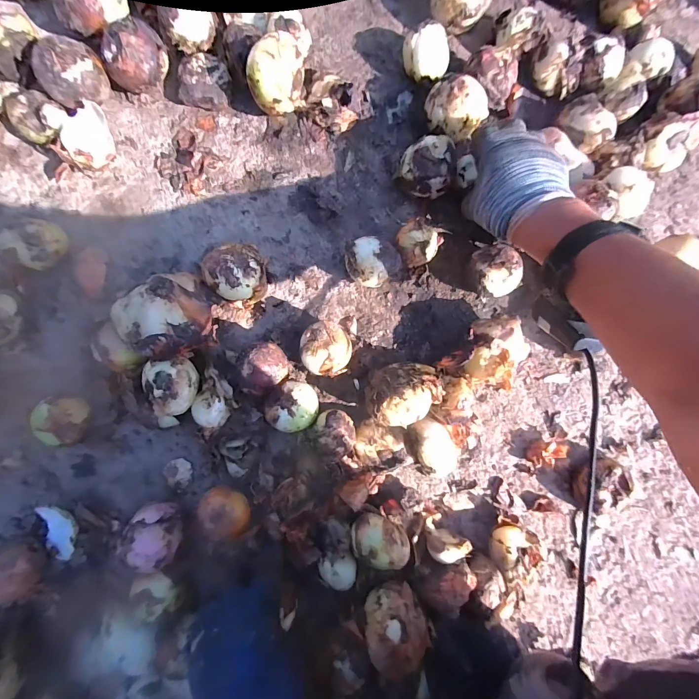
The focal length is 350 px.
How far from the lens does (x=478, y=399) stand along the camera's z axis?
44.5 centimetres

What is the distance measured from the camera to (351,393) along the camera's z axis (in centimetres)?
43.5

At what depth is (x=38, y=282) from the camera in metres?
0.402

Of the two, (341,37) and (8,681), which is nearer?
(8,681)

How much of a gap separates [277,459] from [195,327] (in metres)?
0.182

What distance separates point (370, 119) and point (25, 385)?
540 mm

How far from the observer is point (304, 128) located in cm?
45.5

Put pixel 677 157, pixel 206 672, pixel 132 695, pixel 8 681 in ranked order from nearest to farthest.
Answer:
pixel 206 672 → pixel 8 681 → pixel 132 695 → pixel 677 157

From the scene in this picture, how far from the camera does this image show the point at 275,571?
36.9cm

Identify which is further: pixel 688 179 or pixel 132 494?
pixel 688 179

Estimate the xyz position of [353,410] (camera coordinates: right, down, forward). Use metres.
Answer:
(0.006, 0.078, 0.440)

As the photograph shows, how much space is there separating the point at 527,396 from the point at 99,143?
2.012 feet

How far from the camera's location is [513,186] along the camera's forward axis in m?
0.341

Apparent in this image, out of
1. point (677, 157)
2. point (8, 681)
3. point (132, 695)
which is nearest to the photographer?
point (8, 681)

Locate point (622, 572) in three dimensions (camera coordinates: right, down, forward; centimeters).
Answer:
(34.0, 27.7, 43.4)

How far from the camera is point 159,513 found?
0.370m

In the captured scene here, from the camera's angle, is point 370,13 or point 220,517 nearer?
point 220,517

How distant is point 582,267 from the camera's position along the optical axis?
27.9 centimetres

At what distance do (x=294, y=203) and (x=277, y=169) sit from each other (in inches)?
1.98

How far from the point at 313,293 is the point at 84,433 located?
1.025ft

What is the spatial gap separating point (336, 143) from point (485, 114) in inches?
7.39

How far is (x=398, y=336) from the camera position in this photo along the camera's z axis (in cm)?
44.2

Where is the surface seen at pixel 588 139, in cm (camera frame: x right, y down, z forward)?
(29.4, -25.9, 42.8)
